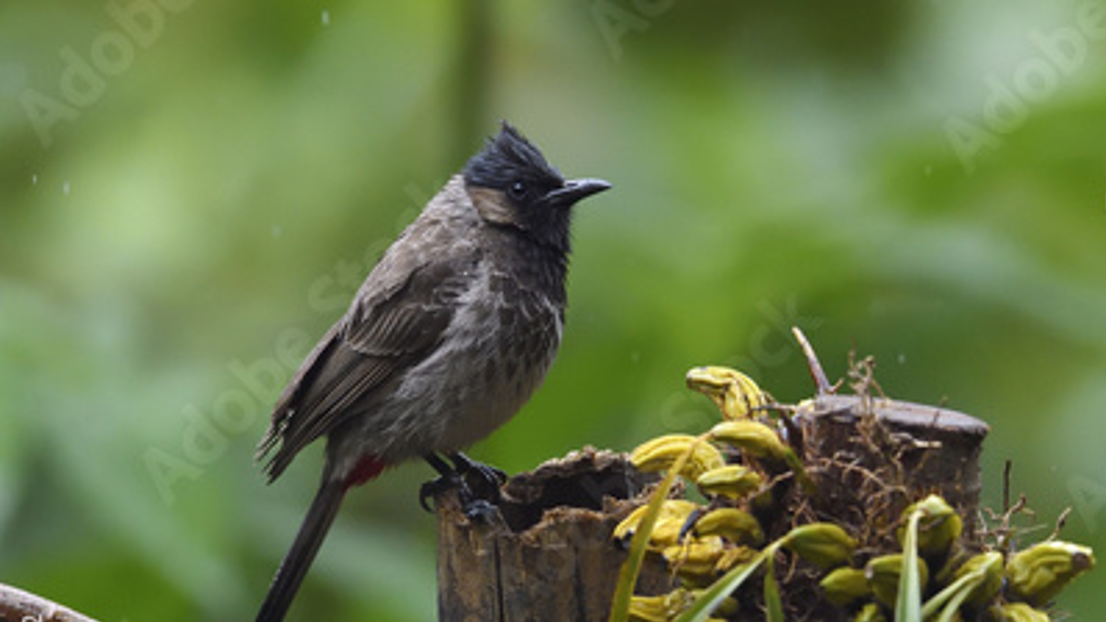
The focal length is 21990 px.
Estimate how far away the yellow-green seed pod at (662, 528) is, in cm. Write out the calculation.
Edges: (615, 526), (701, 508)
Physical size ≈ 2.2 cm
Size in pixels = √((701 − 615)² + (526 − 508)²) = 88 px
Distance = focal length × physical size ÷ size in pixels = 21990 × 2.2 ÷ 88 = 549.8 cm
